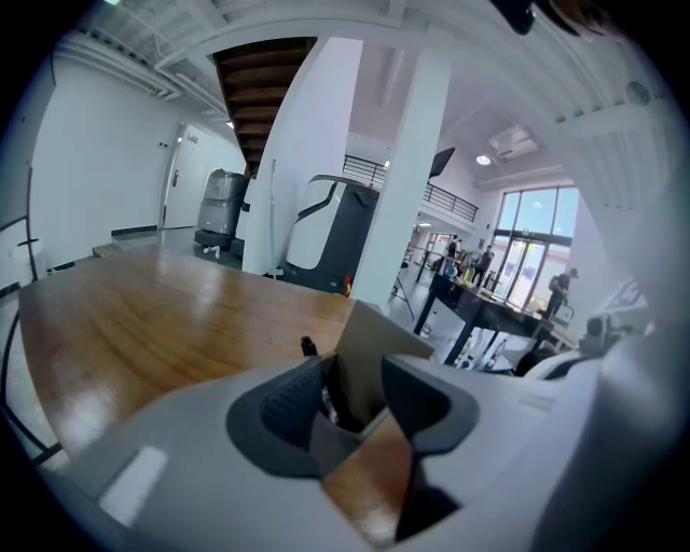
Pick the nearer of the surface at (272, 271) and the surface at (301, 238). The closer one is the surface at (272, 271).
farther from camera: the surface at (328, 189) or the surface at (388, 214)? The surface at (328, 189) is more distant.
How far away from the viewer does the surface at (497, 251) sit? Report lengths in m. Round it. Maybe 5.2 meters.
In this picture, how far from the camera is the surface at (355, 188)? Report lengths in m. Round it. Around 1.2 meters.
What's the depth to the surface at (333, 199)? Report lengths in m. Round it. Its depth is about 1.2 meters.
